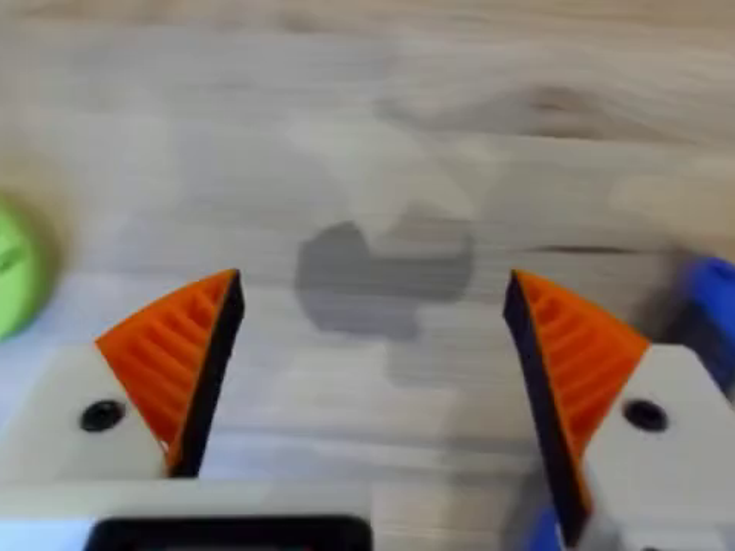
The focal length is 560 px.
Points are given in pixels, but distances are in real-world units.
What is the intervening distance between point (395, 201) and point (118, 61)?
0.171 meters

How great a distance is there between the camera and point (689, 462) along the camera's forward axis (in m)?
0.110

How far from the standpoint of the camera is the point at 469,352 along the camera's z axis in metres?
0.317

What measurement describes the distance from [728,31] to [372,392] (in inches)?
10.37

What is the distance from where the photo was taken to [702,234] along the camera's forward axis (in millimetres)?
296

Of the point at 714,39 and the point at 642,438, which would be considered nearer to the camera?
the point at 642,438

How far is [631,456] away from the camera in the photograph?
112 millimetres

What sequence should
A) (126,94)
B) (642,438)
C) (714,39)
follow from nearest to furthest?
(642,438)
(714,39)
(126,94)

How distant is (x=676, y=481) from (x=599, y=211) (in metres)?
0.215

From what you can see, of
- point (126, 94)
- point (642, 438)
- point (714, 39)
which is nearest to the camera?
point (642, 438)

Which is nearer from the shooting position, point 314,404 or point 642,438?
point 642,438

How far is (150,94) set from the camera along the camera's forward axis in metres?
0.307

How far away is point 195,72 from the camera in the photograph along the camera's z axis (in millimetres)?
303

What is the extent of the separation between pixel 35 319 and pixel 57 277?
30 mm

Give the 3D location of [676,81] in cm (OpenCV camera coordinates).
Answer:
(15.7, -9.9, 28.3)

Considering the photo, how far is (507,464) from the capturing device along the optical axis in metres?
0.327

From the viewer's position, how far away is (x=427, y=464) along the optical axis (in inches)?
13.03

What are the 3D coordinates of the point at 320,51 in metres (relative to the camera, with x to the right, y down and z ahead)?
(-0.025, -0.119, 0.296)

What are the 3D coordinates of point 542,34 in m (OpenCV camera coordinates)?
(0.090, -0.124, 0.285)

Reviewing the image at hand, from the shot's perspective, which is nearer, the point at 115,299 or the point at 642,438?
the point at 642,438

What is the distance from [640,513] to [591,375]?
40 millimetres

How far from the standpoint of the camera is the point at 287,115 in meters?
0.303

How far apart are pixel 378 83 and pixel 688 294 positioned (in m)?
0.189
